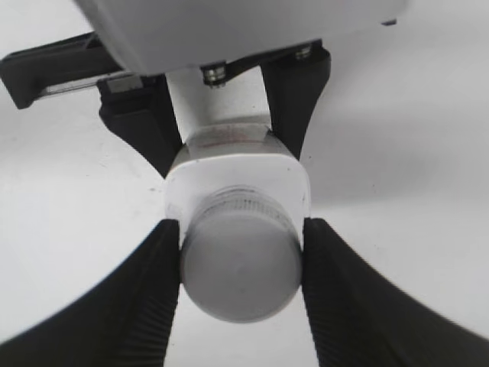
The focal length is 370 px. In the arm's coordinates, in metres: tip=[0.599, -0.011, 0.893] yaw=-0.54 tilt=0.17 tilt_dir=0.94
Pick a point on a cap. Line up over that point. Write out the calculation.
Cap: at (241, 267)
Where the gripper would land: (242, 248)
Gap right in the picture ≈ -0.001 m
Gap up in the picture ≈ -0.002 m
Picture right, in the arm's axes = (cos(yaw), sin(yaw)) = (cos(-0.54), sin(-0.54)) = (0.858, -0.514)
Picture up, in the arm's axes = (-sin(yaw), cos(yaw)) = (0.514, 0.858)
Move = gap right * picture right + gap up * picture up = -0.001 * (0.858, -0.514) + (-0.002) * (0.514, 0.858) = (-0.002, -0.001) m
Goal = tip + move = (0.599, -0.011) + (-0.002, -0.001) = (0.597, -0.012) m
Length of the move = sqrt((-0.002)^2 + (-0.001)^2) = 0.002 m
Lined up before moving (within 0.02 m)? 0.002 < 0.02, so yes
